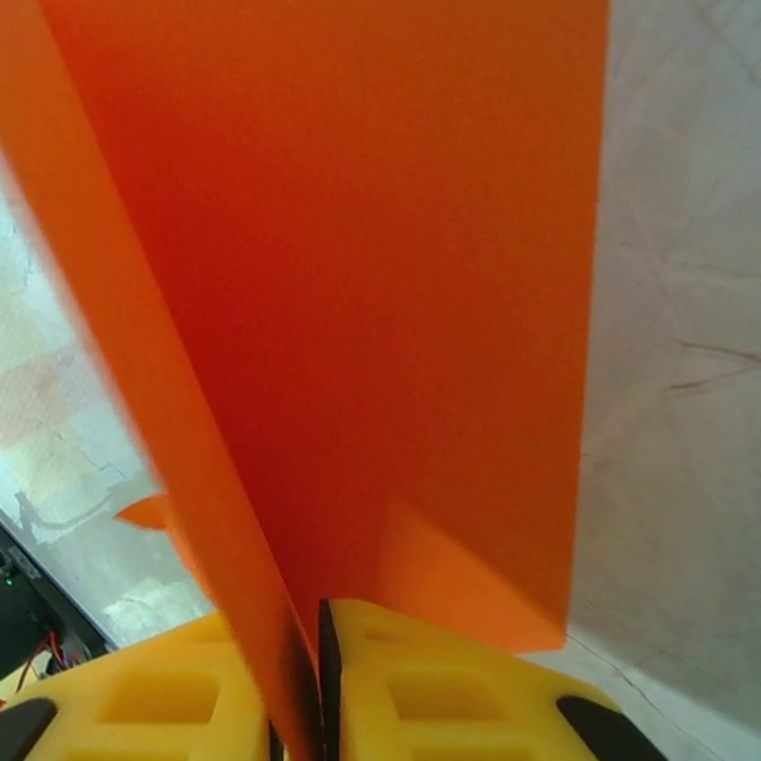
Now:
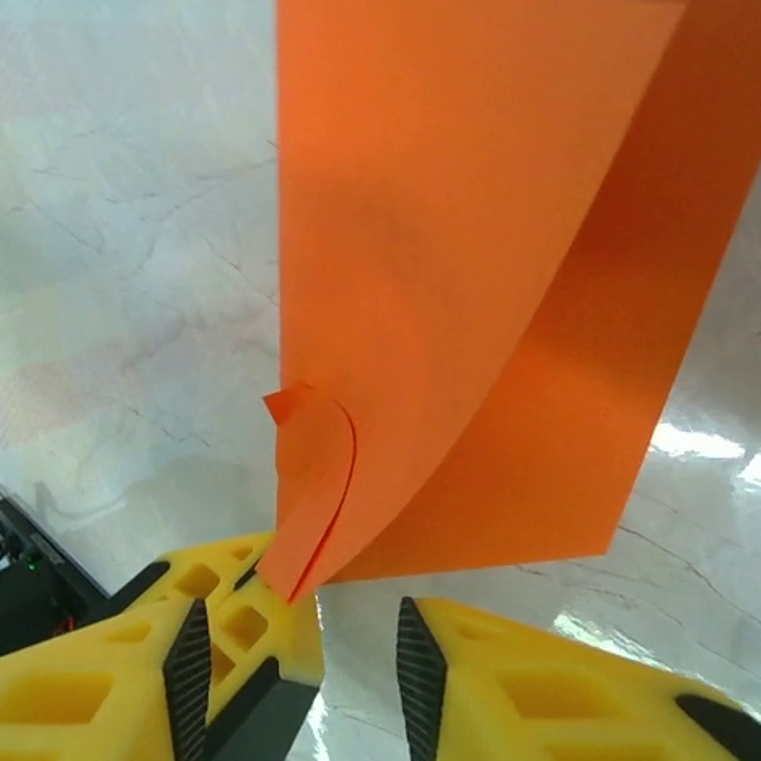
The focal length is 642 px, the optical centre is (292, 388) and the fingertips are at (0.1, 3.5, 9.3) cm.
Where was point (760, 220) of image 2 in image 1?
[654, 226]
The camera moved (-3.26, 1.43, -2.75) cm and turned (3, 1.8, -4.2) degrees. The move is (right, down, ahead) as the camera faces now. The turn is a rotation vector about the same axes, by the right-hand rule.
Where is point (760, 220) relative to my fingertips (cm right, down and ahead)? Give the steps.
Same point in image 1: (654, 226)
Lens distortion: small
With the camera's turn undone = (654, 226) rotated by (-3, -1.8, 4.2) degrees = (634, 289)
Parallax in x = 634 − 760 = -126 px
Pixels from centre = 634 − 292 = 342 px
Depth = (focal length × move right − pixels from centre × move ahead) / parallax = (642 × (-3.26) − 342 × (-2.75)) / (-126) = (-2092.92 − (-940.5)) / (-126) = -1152.42 / (-126) = 9.1 cm
Right of the camera = (x − centre x) × depth / focal length = (760 − 292) × 9.1 / 642 = 6.6 cm
Down from the camera = (y − centre y) × depth / focal length = (220 − 388) × 9.1 / 642 = -2.4 cm
From the fingertips = (right, down, depth) − fingertips = (6.6, -2.4, 9.1) − (0.1, 3.5, 9.3) = (6.5, -5.9, -0.2) cm
Would the fingertips close on that exact spot? no
